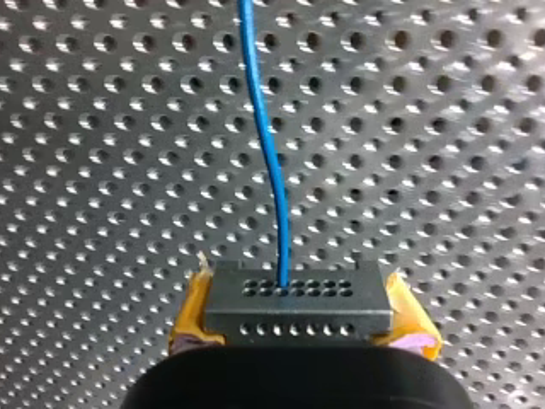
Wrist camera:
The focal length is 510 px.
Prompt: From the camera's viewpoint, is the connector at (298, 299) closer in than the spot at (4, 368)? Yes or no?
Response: Yes

